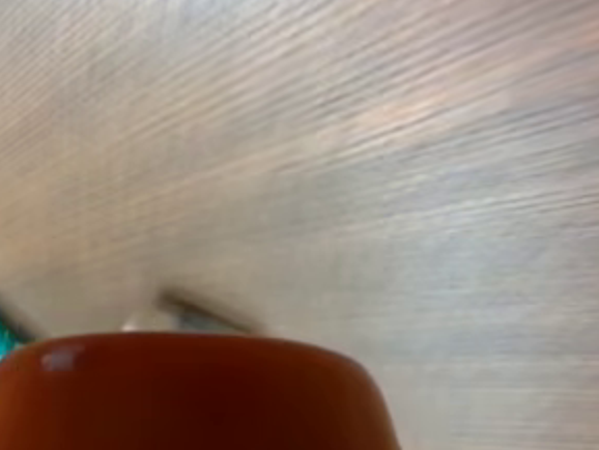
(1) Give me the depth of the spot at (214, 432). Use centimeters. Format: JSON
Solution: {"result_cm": 6.9}
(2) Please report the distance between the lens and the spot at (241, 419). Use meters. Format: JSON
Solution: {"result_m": 0.071}
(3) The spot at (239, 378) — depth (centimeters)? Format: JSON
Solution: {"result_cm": 7.4}
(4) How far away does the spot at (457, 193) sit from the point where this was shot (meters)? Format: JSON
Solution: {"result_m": 0.181}
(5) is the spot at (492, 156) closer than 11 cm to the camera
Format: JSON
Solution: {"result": false}
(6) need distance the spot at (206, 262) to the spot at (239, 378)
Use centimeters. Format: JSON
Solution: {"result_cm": 17.5}
